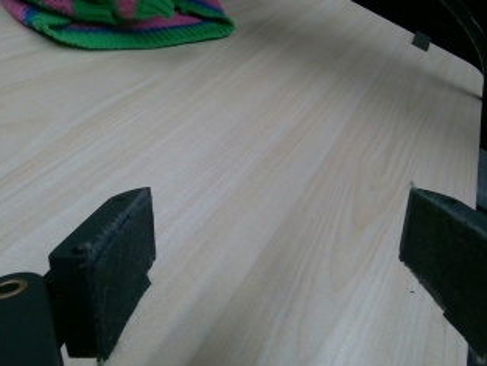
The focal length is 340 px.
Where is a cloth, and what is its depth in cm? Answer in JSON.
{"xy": [87, 24], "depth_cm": 23.1}
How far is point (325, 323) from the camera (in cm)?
14.9
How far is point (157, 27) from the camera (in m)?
0.256
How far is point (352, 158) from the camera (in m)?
0.229
